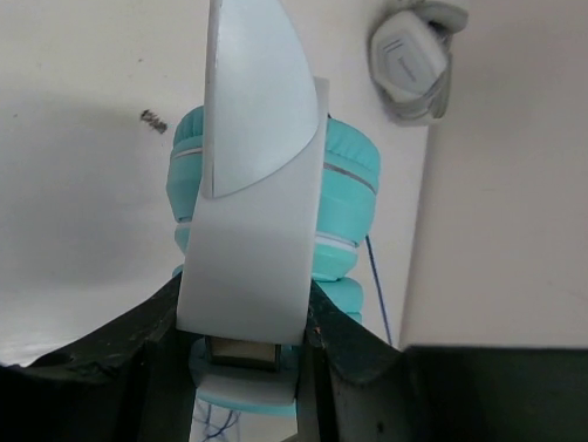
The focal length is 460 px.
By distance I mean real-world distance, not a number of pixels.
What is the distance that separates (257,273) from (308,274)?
0.038ft

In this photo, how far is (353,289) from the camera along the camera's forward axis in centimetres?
15.9

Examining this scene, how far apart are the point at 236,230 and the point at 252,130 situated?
0.89 inches

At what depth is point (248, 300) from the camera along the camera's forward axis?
9.9 centimetres

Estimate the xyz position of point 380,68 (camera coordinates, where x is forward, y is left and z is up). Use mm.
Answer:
(633, -116, 207)

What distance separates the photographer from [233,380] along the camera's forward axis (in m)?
0.105

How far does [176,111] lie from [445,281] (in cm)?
58.6

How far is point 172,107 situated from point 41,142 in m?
0.123

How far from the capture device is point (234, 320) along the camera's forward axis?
9.8cm

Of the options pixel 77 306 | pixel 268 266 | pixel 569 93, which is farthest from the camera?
pixel 569 93

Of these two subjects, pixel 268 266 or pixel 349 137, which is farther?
pixel 349 137

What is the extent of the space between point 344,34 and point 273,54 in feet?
1.778

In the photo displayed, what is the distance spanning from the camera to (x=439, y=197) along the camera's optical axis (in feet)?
2.733

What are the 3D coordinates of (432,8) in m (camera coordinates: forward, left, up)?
(0.604, -0.178, 0.274)

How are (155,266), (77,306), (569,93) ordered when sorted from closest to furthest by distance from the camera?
(77,306), (155,266), (569,93)

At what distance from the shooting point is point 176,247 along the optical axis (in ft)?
1.437

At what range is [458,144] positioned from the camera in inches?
32.11

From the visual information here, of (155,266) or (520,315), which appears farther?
(520,315)

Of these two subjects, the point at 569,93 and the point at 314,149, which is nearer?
the point at 314,149

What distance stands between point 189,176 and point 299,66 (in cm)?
4.9

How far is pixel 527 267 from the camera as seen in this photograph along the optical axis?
739 millimetres

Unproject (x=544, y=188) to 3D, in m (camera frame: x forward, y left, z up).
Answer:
(0.730, -0.385, 0.051)

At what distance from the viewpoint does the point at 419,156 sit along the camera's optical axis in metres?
0.814
